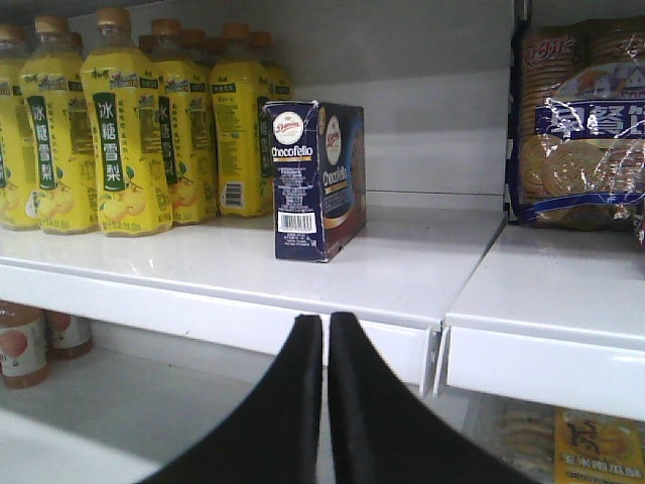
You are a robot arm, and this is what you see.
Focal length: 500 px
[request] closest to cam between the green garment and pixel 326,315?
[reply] Green garment not found.
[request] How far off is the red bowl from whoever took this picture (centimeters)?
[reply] Not found.
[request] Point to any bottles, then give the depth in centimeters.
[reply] 127,141, 46.7 cm
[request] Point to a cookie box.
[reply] 313,177
